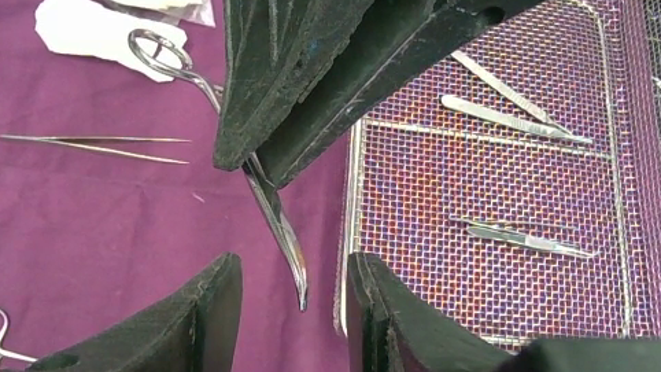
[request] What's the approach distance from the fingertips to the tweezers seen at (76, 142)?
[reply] 198 millimeters
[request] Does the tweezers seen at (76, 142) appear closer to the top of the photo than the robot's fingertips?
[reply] yes
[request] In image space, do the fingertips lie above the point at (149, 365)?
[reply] yes
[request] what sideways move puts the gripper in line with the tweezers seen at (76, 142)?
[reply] 164 millimeters left
